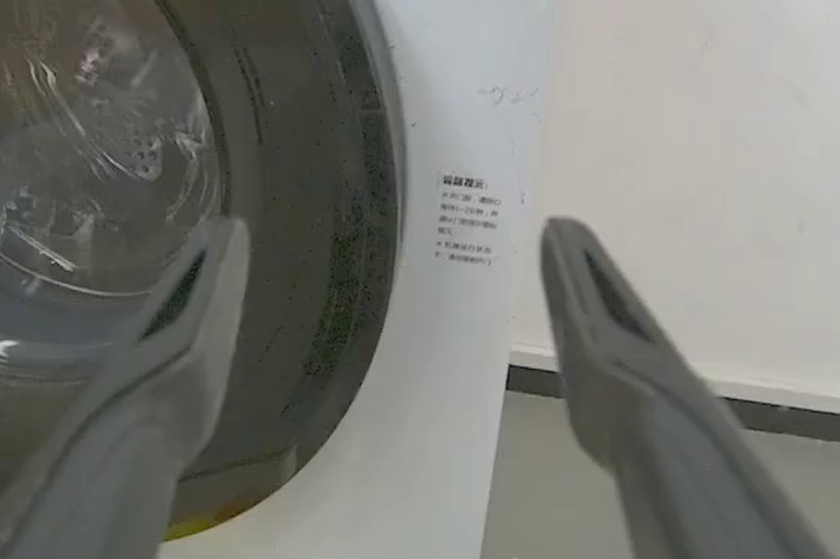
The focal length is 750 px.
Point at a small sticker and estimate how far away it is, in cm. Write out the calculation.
Pixel: (467, 203)
Edges: (464, 263), (473, 177)
Size in pixels = sqrt((473 - 464)**2 + (263 - 177)**2) = 86 px
Physical size ~ 4.5 cm
Depth = focal length * physical size / size in pixels = 750 * 4.5 / 86 = 39.2 cm
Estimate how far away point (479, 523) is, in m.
0.439
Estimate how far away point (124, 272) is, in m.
0.474
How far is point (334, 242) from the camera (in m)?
0.345
